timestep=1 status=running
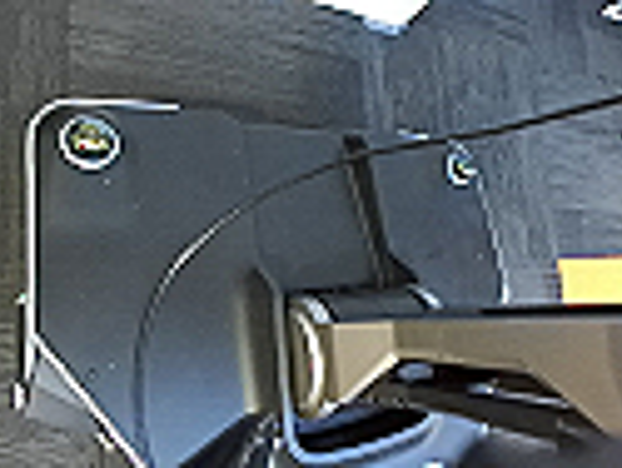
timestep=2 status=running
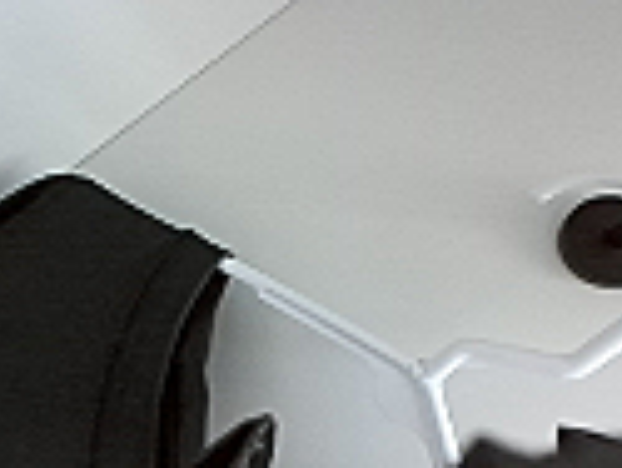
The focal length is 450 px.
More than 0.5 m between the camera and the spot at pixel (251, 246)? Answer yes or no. no
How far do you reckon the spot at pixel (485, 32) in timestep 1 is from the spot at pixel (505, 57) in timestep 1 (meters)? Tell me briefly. About 0.10 m.
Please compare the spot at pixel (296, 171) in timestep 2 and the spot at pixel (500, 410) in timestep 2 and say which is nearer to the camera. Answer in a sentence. It's the spot at pixel (500, 410) in timestep 2.
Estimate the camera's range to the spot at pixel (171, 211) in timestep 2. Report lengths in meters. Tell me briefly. Around 0.27 m.
